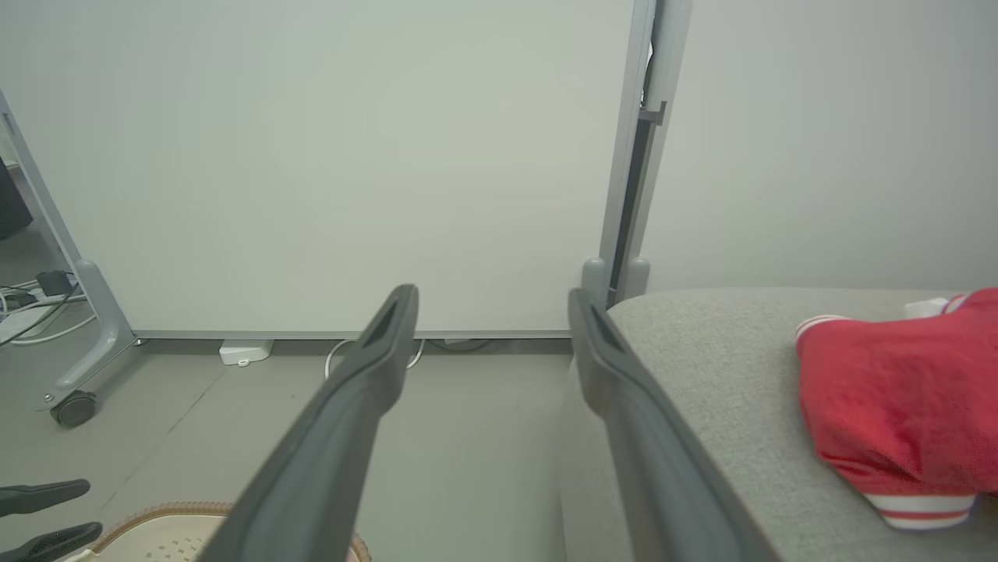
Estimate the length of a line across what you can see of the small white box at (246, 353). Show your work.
Real size ≈ 9.9 cm
Endpoints: (220, 353), (270, 353)
Size in the image = 270 - 220 = 50 px
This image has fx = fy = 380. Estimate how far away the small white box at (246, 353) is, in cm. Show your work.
Depth = focal length * real size / size in the image = 380 * 9.9 / 50 = 75.2 cm
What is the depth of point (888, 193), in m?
0.616
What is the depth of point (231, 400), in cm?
71.1
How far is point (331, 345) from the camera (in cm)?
85.0
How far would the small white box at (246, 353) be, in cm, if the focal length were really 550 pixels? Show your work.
Depth = focal length * real size / size in the image = 550 * 9.9 / 50 = 108.9 cm
